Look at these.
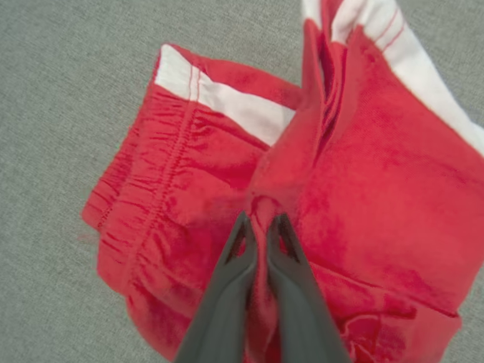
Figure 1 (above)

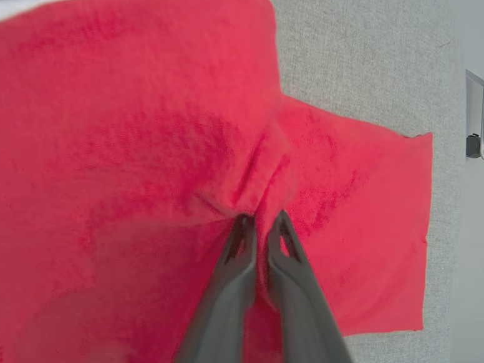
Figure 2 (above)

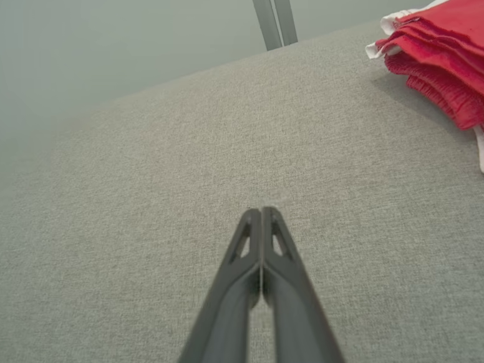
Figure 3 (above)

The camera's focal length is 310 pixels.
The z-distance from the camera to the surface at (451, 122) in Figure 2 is 27.0 centimetres.
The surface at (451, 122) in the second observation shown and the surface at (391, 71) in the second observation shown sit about 7.2 centimetres from each other.
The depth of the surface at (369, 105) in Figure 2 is 24.9 centimetres.
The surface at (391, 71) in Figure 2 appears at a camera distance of 26.5 centimetres.
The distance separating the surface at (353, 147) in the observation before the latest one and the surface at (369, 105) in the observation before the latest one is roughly 6.5 centimetres.
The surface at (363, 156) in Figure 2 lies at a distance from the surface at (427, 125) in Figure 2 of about 10.7 centimetres.
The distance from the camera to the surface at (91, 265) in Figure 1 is 17.6 centimetres.
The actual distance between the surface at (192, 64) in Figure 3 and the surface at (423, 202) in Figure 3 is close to 70.4 centimetres.
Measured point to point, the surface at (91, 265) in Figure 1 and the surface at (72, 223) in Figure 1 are 2.7 centimetres apart.
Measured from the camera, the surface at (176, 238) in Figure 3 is 22.6 centimetres away.
